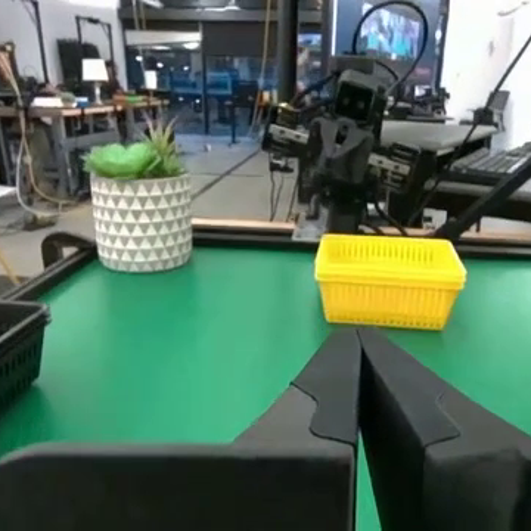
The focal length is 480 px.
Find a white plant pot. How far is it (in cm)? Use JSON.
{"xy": [139, 207], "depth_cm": 62.3}
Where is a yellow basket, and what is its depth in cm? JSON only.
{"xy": [391, 279], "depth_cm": 49.0}
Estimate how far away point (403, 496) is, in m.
0.067
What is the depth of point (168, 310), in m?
0.548
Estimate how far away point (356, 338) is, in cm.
9.8
